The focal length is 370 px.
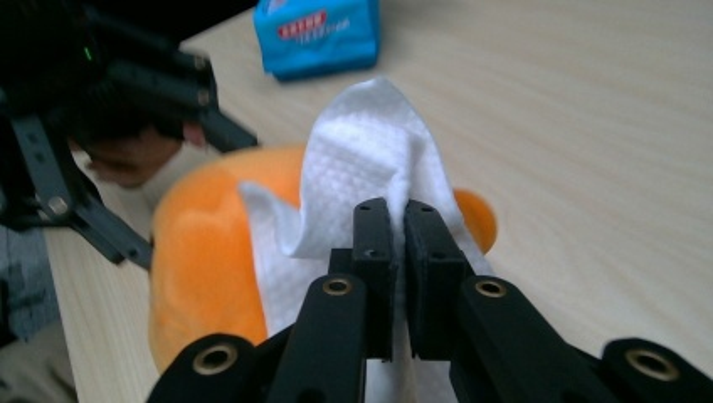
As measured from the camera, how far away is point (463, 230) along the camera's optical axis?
0.377 feet

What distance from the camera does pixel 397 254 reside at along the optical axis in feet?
0.30

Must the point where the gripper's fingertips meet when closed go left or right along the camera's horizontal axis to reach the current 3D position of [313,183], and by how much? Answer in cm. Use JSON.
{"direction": "left", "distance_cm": 2.3}

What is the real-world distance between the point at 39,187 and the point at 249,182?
92mm

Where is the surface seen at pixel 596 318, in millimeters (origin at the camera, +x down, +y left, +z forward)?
(56, -116, 175)

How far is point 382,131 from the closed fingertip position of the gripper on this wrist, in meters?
0.04

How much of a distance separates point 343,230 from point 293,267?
19 mm

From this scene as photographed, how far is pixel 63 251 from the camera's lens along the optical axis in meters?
0.27

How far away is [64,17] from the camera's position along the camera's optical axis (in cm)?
15.8

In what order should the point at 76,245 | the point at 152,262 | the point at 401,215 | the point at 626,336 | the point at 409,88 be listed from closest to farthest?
the point at 401,215
the point at 152,262
the point at 626,336
the point at 76,245
the point at 409,88

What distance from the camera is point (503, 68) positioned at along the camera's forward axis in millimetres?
319

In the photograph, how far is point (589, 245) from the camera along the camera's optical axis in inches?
7.84

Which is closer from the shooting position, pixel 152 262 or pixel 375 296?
pixel 375 296

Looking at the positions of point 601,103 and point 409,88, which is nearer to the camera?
point 601,103

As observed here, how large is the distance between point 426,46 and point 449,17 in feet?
0.21

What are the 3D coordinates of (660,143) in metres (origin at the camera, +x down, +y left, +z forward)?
(-0.038, -0.198, 0.236)

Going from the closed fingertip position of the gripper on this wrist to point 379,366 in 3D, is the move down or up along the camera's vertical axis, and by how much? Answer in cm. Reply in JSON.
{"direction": "down", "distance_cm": 3.1}

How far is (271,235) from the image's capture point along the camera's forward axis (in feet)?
0.37

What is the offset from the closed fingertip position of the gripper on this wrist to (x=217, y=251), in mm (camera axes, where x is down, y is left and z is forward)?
(10, 54, 6)

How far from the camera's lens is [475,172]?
24.8 cm

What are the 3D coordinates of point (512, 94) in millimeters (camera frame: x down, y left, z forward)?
(-86, -126, 294)

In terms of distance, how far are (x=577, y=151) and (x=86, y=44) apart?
28.5 centimetres

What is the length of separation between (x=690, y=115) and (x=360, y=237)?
0.29m

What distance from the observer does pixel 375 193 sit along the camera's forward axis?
12.3cm

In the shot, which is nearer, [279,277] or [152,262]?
[279,277]

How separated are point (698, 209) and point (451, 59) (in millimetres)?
222

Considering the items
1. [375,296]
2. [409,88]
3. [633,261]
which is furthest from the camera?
[409,88]
